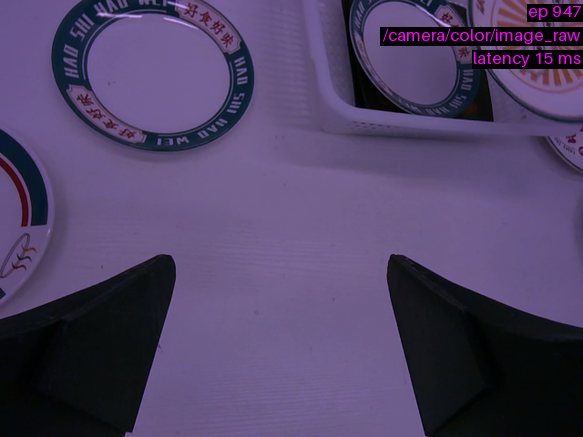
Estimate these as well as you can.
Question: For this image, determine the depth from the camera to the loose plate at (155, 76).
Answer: 37.7 cm

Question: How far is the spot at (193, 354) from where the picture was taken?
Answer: 33.1 cm

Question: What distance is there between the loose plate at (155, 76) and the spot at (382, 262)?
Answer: 32.3 cm

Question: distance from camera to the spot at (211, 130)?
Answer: 37.2 cm

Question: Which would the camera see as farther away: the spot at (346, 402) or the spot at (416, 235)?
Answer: the spot at (416, 235)

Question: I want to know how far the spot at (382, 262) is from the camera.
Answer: 41.0 cm

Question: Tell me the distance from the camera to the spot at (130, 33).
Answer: 37.9 cm

